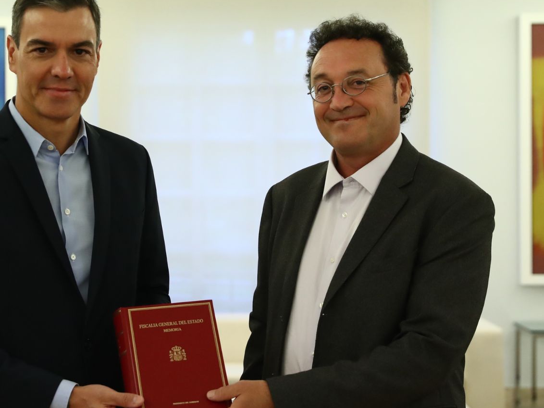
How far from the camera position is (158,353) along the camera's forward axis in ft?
5.88

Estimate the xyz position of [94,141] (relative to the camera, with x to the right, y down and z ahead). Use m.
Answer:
(-0.46, -0.16, 1.96)

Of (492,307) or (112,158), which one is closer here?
(112,158)

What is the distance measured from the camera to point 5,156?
1.79 meters

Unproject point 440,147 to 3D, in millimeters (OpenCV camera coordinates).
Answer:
(1254, -424, 5892)

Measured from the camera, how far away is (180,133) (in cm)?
571

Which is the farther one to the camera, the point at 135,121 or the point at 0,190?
the point at 135,121

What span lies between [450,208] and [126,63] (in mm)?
4221

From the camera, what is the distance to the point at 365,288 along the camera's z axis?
1.81m

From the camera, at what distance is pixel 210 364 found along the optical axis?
1.84 metres

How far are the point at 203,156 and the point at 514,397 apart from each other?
2.89m

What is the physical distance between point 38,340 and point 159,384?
0.98 feet

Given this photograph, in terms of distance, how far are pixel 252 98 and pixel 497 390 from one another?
2.62m

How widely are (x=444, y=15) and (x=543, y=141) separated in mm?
1177

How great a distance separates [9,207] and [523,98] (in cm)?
478

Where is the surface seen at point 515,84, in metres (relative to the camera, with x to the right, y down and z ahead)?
(1.79, -0.88, 5.87)

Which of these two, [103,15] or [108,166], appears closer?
[108,166]

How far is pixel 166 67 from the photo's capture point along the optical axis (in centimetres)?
570

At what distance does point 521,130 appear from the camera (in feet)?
19.0

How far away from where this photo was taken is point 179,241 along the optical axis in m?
5.72

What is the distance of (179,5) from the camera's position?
5672mm
